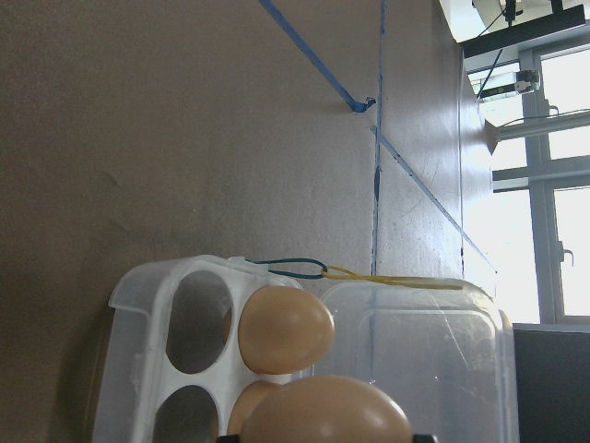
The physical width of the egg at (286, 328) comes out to 46 mm.
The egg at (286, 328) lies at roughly 198 mm from the camera.
